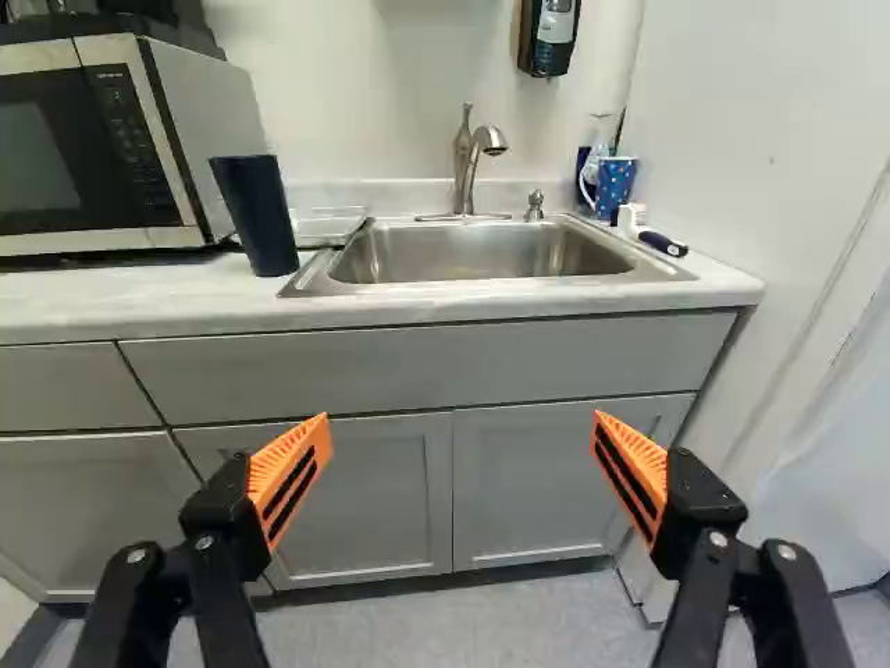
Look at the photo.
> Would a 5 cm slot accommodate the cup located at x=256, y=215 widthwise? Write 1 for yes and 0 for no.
0
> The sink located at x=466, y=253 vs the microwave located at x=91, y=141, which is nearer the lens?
the microwave
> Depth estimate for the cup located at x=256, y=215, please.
49.2 cm
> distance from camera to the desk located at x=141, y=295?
48.7 cm
